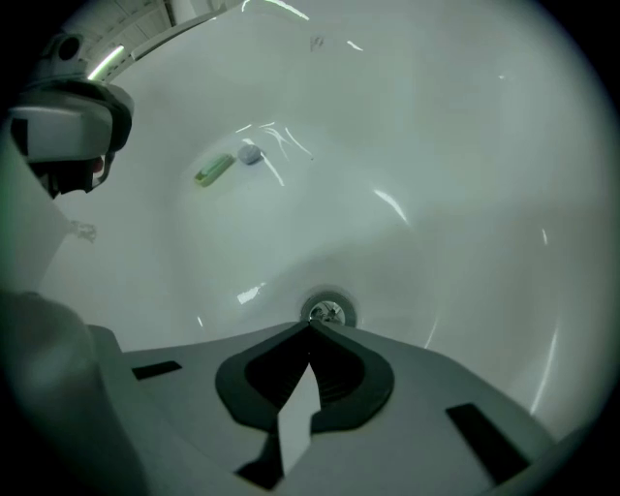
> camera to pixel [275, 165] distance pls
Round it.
29 cm.
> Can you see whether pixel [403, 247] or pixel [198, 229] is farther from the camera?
Pixel [198, 229].
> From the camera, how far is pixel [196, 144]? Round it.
37 cm.
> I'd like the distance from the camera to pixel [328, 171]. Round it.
26 cm.
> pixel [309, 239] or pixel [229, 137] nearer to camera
Pixel [309, 239].
